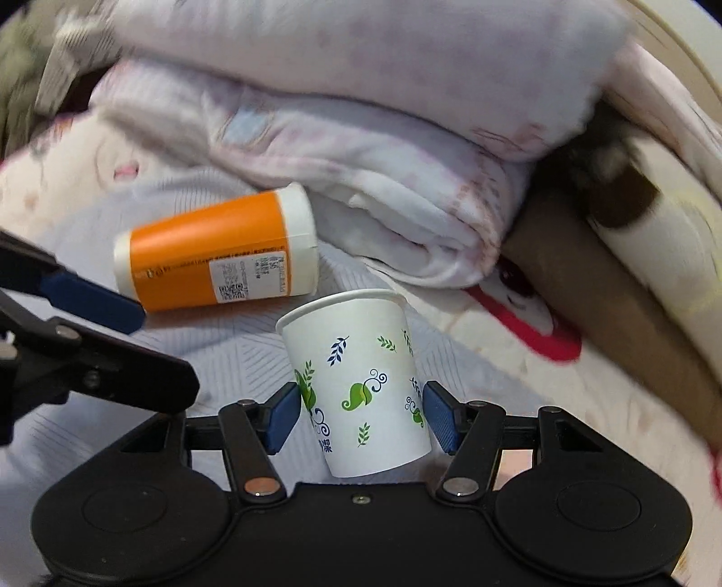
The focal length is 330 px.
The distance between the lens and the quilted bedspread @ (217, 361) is 21.1 cm.
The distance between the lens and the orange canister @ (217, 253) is 19.8 cm.
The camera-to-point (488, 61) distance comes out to 18.1 cm.
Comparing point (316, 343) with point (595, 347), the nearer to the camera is point (316, 343).
